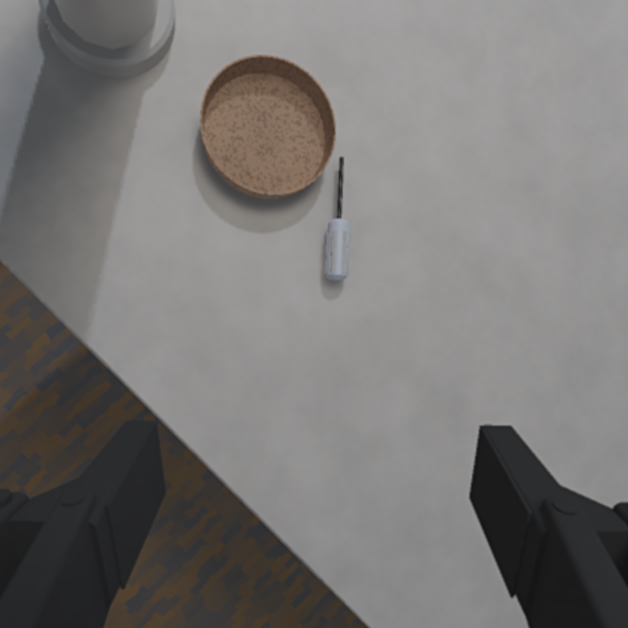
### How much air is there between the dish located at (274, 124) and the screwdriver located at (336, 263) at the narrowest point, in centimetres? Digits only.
1.0

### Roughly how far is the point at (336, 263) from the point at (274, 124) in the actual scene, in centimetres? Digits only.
11.7

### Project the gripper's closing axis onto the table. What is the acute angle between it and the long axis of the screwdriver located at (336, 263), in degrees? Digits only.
88

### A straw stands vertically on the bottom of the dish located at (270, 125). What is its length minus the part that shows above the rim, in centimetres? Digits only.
1.9

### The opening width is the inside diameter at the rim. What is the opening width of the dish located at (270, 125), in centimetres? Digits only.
9.8

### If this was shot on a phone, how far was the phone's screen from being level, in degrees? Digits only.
14

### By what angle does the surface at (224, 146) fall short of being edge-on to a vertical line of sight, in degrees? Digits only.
90

